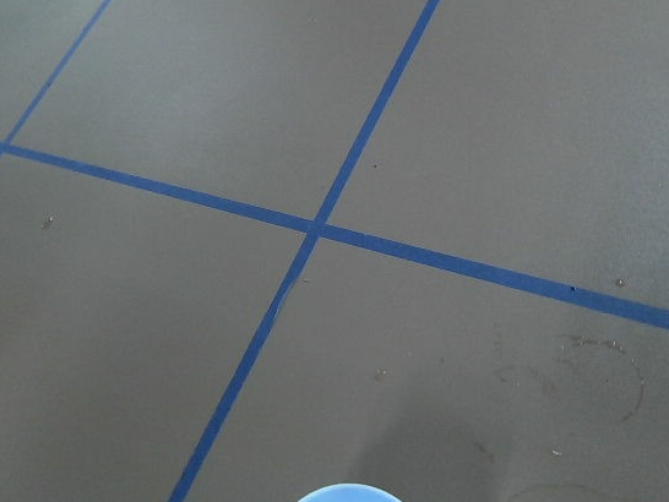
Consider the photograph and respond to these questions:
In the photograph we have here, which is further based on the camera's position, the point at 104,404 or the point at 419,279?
the point at 104,404

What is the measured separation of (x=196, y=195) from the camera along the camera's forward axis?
454 millimetres

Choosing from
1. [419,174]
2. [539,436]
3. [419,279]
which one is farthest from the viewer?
[419,174]

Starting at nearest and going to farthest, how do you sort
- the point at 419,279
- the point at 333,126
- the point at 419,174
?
the point at 419,279 < the point at 419,174 < the point at 333,126

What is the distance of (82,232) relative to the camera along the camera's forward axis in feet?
1.588

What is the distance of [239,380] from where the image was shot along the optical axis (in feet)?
1.183

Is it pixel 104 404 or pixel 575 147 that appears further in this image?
pixel 104 404

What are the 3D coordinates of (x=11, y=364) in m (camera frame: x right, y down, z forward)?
(-0.251, 0.088, 0.442)

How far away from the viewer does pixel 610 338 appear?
0.290 m

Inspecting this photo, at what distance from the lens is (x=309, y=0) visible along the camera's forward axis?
0.516 meters

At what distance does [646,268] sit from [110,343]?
1.164 ft

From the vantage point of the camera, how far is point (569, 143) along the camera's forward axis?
35.2 centimetres

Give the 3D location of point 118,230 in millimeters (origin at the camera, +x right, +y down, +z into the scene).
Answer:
(-178, -16, 469)

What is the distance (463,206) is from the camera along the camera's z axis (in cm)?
35.9

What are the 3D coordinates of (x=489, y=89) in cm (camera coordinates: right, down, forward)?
(10.8, -11.2, 39.4)

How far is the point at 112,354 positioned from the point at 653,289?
35.2 cm

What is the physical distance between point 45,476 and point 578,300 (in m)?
0.360

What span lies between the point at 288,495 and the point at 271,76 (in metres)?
0.335

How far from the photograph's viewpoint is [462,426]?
0.297 meters

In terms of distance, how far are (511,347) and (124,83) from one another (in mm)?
452

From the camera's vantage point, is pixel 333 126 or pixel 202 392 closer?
pixel 202 392

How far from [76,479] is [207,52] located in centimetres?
37.9

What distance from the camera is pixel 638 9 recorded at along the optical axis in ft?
1.242
